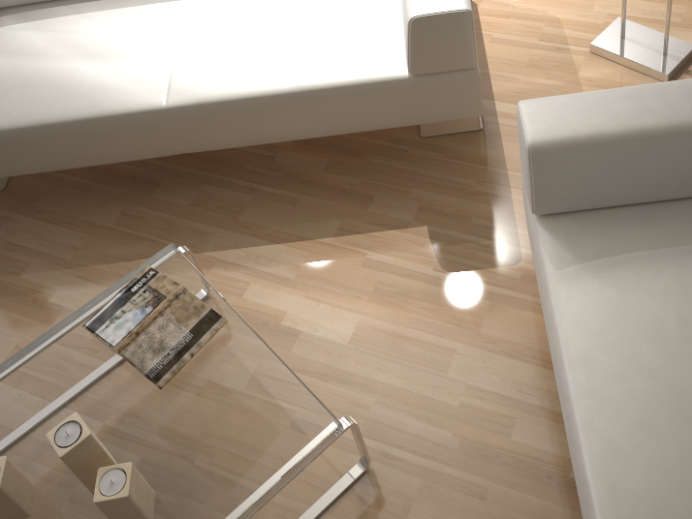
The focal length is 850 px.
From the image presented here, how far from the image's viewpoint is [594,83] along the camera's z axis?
265cm

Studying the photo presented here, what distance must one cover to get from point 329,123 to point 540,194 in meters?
0.77

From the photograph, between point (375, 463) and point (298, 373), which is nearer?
point (375, 463)

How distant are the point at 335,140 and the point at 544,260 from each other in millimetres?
1056

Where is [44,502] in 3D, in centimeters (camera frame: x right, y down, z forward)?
(-61, 48, 187)

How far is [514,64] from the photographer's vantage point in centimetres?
278

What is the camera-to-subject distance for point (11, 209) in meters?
2.79

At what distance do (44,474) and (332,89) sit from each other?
3.76ft

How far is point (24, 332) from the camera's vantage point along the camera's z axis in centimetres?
247

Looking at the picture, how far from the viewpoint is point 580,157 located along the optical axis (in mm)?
1767

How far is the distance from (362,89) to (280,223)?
1.61 feet

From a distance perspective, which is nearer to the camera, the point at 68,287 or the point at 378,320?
the point at 378,320

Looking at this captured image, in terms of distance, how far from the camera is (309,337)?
7.50 ft

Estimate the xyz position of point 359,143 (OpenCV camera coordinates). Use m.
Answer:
(0.04, -0.36, 2.68)

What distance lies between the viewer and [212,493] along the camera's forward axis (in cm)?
181

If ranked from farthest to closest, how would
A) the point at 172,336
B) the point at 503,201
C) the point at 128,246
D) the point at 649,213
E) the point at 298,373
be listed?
the point at 128,246 → the point at 503,201 → the point at 298,373 → the point at 172,336 → the point at 649,213

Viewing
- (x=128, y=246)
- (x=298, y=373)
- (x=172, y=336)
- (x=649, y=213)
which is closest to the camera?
(x=649, y=213)

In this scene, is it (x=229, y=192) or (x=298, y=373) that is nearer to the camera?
(x=298, y=373)

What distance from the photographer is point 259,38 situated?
2.46 m

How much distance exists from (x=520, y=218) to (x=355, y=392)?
673mm

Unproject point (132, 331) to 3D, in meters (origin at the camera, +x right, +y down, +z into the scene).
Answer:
(-0.48, 0.16, 2.02)

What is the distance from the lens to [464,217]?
95.5 inches

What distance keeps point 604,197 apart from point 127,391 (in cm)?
114
